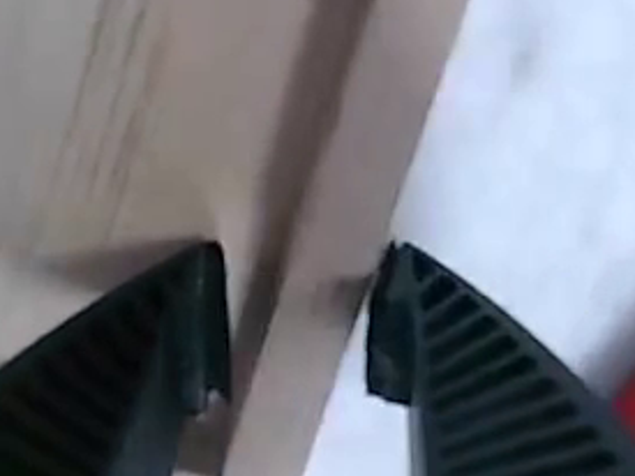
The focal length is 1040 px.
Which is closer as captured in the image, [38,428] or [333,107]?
[38,428]

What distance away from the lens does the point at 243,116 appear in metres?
0.123

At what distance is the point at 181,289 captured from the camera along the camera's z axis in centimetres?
11.6

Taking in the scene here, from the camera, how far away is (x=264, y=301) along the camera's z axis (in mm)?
130

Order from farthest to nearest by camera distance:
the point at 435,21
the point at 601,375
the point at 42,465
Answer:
the point at 601,375 > the point at 435,21 > the point at 42,465

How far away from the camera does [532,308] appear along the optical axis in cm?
13.2

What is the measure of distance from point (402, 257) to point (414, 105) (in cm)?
1.7

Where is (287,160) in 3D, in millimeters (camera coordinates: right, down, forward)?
(-4, -9, 124)

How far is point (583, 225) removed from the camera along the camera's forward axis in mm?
127

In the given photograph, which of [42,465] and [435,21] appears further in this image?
[435,21]

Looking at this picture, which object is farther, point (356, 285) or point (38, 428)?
point (356, 285)

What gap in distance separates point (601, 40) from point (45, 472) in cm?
7.4

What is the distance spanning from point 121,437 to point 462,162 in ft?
0.168

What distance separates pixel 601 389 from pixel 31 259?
7.4 cm

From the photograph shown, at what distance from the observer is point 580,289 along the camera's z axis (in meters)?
0.131

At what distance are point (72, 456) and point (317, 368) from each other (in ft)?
0.134

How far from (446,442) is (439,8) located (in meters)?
0.047

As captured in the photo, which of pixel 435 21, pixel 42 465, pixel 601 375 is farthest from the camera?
pixel 601 375

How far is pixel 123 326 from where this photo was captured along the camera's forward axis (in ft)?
0.361

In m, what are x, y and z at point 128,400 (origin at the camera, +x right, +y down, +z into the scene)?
(-0.018, 0.016, 0.102)

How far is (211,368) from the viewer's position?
0.123m

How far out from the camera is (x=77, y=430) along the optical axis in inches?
3.84

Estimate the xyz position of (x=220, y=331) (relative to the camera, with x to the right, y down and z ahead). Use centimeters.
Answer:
(-1.2, 1.1, 12.5)
